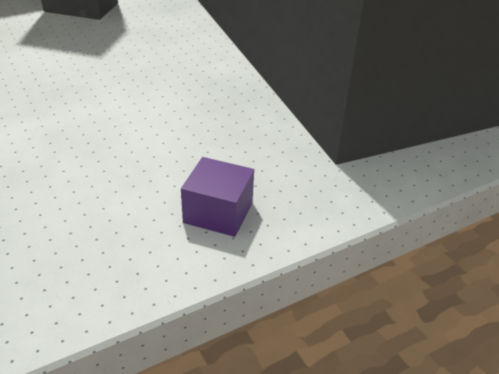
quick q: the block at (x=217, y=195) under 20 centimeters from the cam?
No

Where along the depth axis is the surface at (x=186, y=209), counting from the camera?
Approximately 26.8 centimeters

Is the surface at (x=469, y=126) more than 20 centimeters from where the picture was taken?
Yes

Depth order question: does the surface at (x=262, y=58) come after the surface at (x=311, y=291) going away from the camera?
Yes

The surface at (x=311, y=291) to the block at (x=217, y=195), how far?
Approximately 6.9 centimeters

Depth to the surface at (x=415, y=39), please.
Approximately 27.9 centimeters

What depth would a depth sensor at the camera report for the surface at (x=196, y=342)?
Approximately 25.2 centimeters

